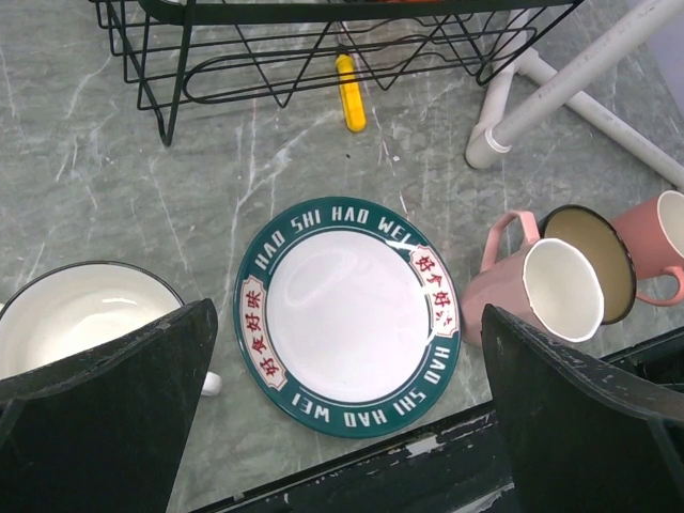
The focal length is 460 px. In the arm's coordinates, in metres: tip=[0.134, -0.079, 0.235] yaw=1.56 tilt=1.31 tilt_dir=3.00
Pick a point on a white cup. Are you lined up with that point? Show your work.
White cup: at (92, 299)
Spot straight below the gripper: (227, 389)
Offset right in the picture ≈ -0.097 m
Offset up in the picture ≈ 0.047 m
Picture right, in the arm's axes = (cos(yaw), sin(yaw)) = (cos(1.56), sin(1.56)) = (0.011, 1.000)
Picture up, in the arm's axes = (-sin(yaw), cos(yaw)) = (-1.000, 0.011)
Move = offset right × picture right + offset up × picture up = -0.097 × (0.011, 1.000) + 0.047 × (-1.000, 0.011) = (-0.048, -0.096) m
Target = tip + move = (0.134, -0.079) + (-0.048, -0.096) = (0.086, -0.175) m
Distance to move = √((-0.048)² + (-0.096)²) = 0.107 m
Lined up (within 0.02 m)? 0.107 ≥ 0.02, so no
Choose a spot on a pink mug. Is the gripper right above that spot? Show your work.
Pink mug: at (539, 283)
Spot straight below the gripper: (227, 389)
Offset right in the picture ≈ 0.242 m
Offset up in the picture ≈ 0.096 m
Picture right, in the arm's axes = (cos(yaw), sin(yaw)) = (cos(1.56), sin(1.56)) = (0.011, 1.000)
Picture up, in the arm's axes = (-sin(yaw), cos(yaw)) = (-1.000, 0.011)
Move = offset right × picture right + offset up × picture up = 0.242 × (0.011, 1.000) + 0.096 × (-1.000, 0.011) = (-0.093, 0.243) m
Target = tip + move = (0.134, -0.079) + (-0.093, 0.243) = (0.041, 0.164) m
Distance to move = √((-0.093)² + 0.243²) = 0.260 m
Lined up (within 0.02 m)? 0.260 ≥ 0.02, so no
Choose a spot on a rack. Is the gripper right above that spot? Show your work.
Rack: at (208, 53)
Spot straight below the gripper: (227, 389)
Offset right in the picture ≈ -0.055 m
Offset up in the picture ≈ 0.298 m
Picture right, in the arm's axes = (cos(yaw), sin(yaw)) = (cos(1.56), sin(1.56)) = (0.011, 1.000)
Picture up, in the arm's axes = (-sin(yaw), cos(yaw)) = (-1.000, 0.011)
Move = offset right × picture right + offset up × picture up = -0.055 × (0.011, 1.000) + 0.298 × (-1.000, 0.011) = (-0.299, -0.052) m
Target = tip + move = (0.134, -0.079) + (-0.299, -0.052) = (-0.165, -0.131) m
Distance to move = √((-0.299)² + (-0.052)²) = 0.303 m
Lined up (within 0.02 m)? 0.303 ≥ 0.02, so no
